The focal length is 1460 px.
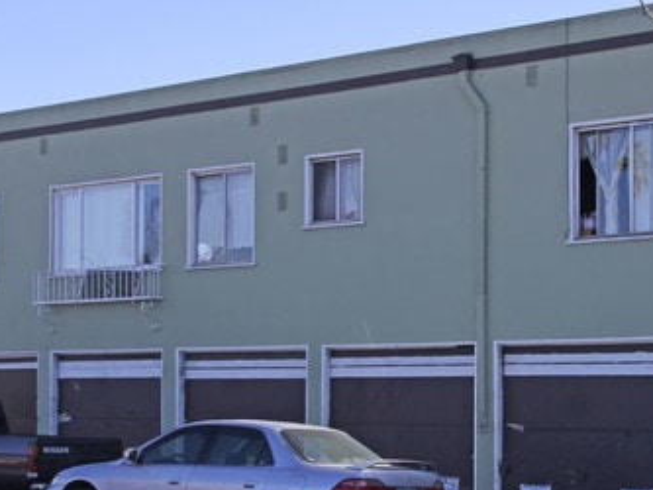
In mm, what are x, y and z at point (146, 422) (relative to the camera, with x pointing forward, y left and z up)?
(22184, 2706, -2667)

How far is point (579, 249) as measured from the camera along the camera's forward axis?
58.4 feet

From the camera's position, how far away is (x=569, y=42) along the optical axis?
18.0 metres

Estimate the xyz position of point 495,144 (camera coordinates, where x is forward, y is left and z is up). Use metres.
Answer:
(18.58, -2.16, 1.29)

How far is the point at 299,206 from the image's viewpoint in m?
20.5

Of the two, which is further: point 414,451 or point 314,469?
point 414,451

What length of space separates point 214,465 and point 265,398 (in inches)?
231

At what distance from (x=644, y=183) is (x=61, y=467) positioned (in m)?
7.75

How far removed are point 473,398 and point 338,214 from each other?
332cm

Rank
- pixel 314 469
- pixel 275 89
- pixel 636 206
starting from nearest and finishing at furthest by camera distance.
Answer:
pixel 314 469 < pixel 636 206 < pixel 275 89

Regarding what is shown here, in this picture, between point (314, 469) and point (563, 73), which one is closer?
point (314, 469)

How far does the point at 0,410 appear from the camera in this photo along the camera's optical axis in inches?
779

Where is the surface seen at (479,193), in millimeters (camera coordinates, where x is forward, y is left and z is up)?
(18568, -1953, 663)

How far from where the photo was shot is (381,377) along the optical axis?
19.6 meters

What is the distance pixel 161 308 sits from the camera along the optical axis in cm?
2195

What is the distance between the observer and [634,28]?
17375 mm

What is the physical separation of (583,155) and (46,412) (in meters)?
10.0

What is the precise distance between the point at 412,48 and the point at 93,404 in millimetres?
7800

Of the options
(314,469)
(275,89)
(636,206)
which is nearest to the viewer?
(314,469)

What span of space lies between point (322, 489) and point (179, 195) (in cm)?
867

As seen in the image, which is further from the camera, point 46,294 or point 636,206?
point 46,294

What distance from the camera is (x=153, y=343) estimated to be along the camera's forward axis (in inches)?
867

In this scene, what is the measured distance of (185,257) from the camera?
21685 millimetres
